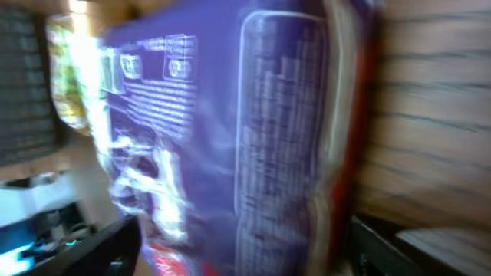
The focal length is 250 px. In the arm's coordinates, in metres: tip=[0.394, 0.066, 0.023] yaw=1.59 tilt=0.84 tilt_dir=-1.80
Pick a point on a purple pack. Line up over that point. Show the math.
Purple pack: at (249, 192)
Spot straight below the gripper: (245, 226)
Error right in the image ~ 0.001 m
Error up in the image ~ 0.014 m
Image right, in the arm's axes = (cos(yaw), sin(yaw)) = (cos(1.59), sin(1.59)) = (-0.019, 1.000)
Image up, in the arm's axes = (-sin(yaw), cos(yaw)) = (-1.000, -0.019)
Move = error right * image right + error up * image up = 0.001 * (-0.019, 1.000) + 0.014 * (-1.000, -0.019) = (-0.014, 0.001) m
New position = tip + move = (0.394, 0.066) + (-0.014, 0.001) = (0.380, 0.067) m
Distance to move = sqrt((-0.014)**2 + 0.001**2) = 0.014 m
Lined up already (within 0.02 m)? 0.014 < 0.02, so yes
